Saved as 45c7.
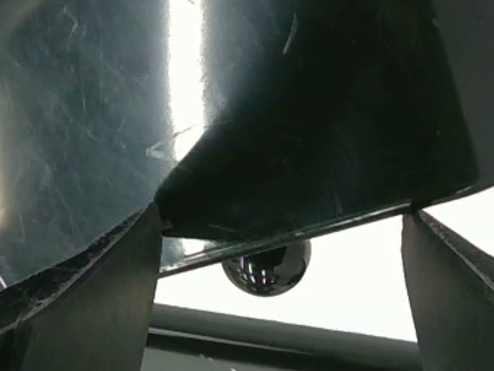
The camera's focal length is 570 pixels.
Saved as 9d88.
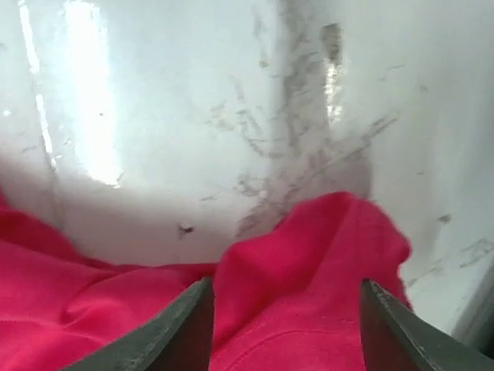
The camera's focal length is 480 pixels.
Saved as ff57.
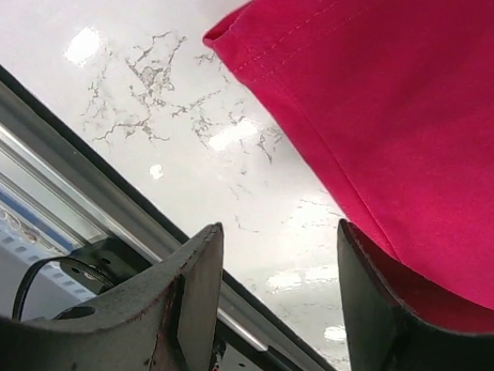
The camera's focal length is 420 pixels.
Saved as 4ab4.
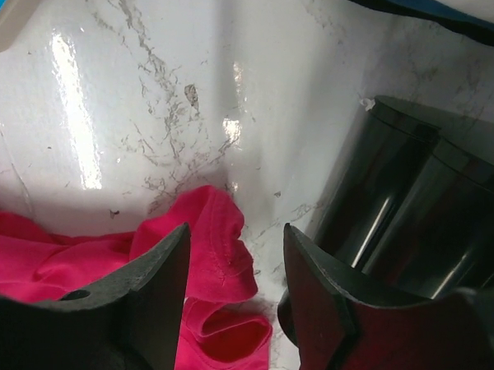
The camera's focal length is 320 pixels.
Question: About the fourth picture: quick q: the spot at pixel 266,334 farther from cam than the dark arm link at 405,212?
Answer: Yes

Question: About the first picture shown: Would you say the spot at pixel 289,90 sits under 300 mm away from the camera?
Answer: Yes

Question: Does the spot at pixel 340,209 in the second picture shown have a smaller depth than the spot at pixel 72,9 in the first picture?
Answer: No

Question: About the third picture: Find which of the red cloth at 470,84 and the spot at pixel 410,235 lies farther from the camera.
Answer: The spot at pixel 410,235

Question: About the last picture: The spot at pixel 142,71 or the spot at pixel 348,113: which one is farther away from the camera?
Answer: The spot at pixel 348,113

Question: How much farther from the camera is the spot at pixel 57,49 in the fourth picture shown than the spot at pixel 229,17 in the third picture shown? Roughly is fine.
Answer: 30 mm

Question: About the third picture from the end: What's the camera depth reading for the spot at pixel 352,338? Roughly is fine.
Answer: Approx. 157 mm

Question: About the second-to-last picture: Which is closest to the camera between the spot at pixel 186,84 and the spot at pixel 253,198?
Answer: The spot at pixel 186,84

